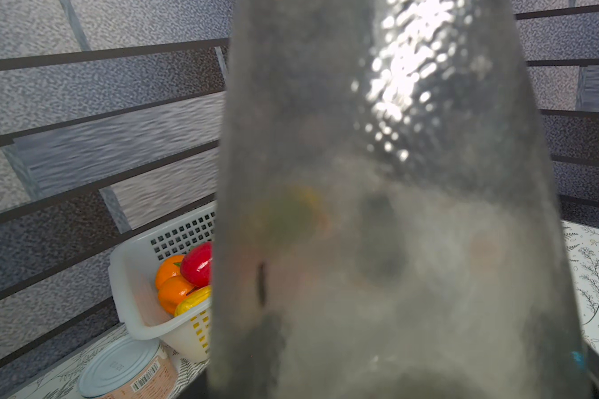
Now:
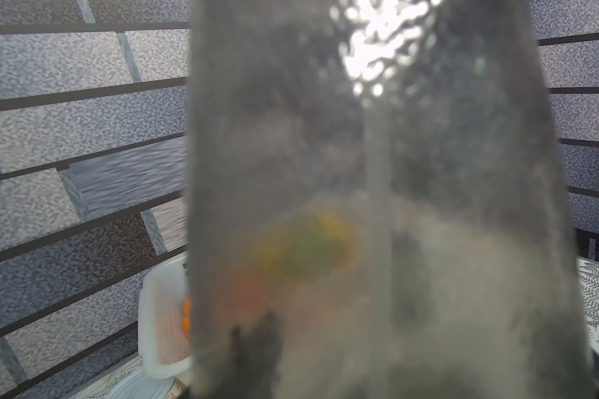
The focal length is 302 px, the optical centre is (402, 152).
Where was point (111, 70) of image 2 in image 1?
[55, 37]
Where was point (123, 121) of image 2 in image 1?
[72, 93]
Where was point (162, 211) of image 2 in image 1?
[123, 187]
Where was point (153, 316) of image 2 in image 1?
[128, 288]
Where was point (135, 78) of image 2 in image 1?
[83, 47]
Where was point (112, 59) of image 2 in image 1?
[55, 24]
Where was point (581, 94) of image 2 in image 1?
[531, 66]
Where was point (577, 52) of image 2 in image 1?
[529, 28]
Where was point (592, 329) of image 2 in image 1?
hidden
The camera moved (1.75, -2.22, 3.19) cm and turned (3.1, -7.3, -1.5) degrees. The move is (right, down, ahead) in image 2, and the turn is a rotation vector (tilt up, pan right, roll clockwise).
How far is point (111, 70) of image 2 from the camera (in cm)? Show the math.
Same point in image 1: (55, 37)
Lens distortion: small, but non-square pixels can throw off triangulation
Depth ≈ 45.8 cm
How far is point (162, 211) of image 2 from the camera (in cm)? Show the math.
Same point in image 1: (123, 187)
Lens distortion: small
Without the rotation = (123, 187) rotated by (-3.1, 7.3, 1.5) degrees = (185, 193)
Shift in x = 185 - 162 = 23 px
Pixels from centre = 185 - 402 = -217 px
Depth = (focal length × move right - pixels from centre × move ahead) / shift = (302 × 1.75 - (-217) × 3.19) / 23 = (528.5 - (-692.23)) / 23 = 1220.73 / 23 = 53.1 cm
